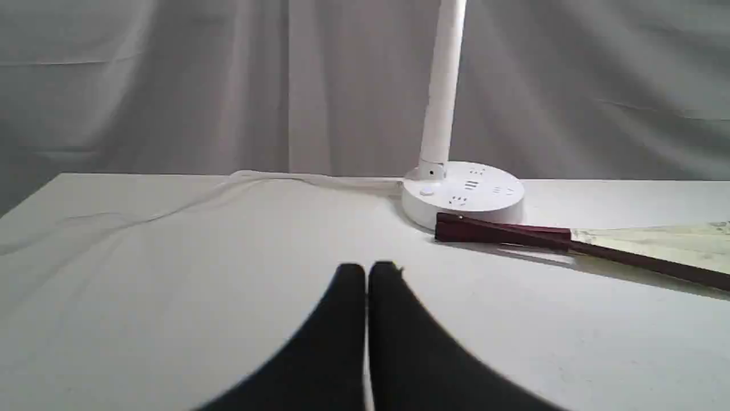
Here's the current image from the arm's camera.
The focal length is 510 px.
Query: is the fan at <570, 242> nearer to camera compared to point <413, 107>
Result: Yes
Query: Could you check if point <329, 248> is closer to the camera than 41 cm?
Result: No
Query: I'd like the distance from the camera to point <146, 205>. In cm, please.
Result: About 63.5 cm
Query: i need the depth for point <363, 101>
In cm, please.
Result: About 140.7 cm
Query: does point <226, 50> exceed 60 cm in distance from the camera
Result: Yes
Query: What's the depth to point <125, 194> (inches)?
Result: About 26.1 in
